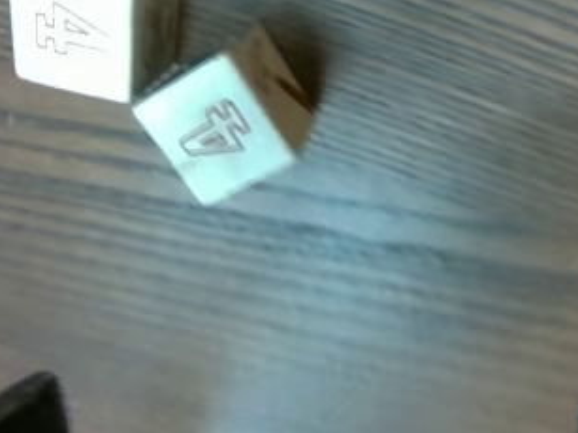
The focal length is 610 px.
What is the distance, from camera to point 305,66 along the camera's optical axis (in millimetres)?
161

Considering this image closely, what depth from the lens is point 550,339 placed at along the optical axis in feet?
0.626

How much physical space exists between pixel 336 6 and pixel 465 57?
3.5 cm

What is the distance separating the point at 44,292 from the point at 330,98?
0.133m

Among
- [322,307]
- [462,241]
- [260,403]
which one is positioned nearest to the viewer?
[462,241]

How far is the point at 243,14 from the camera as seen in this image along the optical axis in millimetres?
157

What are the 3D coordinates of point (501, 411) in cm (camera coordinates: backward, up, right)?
(-21.1, -6.7, 7.4)

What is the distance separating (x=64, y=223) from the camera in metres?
0.208

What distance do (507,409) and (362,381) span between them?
5.1 cm

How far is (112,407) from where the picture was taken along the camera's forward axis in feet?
0.835

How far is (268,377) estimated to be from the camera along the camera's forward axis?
0.226m

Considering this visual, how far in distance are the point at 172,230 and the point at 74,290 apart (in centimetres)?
5.1

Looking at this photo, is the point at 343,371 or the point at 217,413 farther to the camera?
the point at 217,413

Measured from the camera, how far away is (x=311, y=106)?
0.167 meters

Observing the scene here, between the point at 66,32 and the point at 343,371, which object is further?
the point at 343,371

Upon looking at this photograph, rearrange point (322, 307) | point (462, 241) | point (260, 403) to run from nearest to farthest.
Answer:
point (462, 241) → point (322, 307) → point (260, 403)

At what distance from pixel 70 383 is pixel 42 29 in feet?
0.526

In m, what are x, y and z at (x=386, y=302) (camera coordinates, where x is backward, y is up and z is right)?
(-0.197, -0.027, 0.032)

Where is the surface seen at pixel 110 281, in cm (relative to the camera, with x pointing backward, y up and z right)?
(-21.8, -2.2, -6.2)

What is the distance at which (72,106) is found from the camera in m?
0.183

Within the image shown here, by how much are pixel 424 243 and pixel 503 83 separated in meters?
0.054

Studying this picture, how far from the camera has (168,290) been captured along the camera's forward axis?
0.704ft
